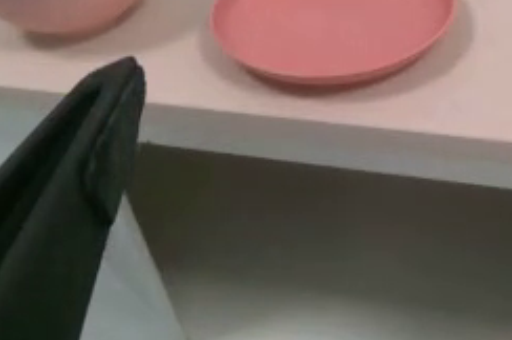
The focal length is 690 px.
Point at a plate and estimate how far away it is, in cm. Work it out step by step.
Location: (332, 11)
Edge pixels: (210, 17), (454, 17)
Size in the image = 454 - 210 = 244 px
Real size ~ 17.0 cm
Distance from the camera = focal length * real size / size in the image = 690 * 17.0 / 244 = 48.1 cm
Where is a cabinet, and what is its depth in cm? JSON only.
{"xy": [366, 307], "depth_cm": 73.0}
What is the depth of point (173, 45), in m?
0.492
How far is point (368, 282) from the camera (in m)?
0.752
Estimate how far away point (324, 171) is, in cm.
86.9
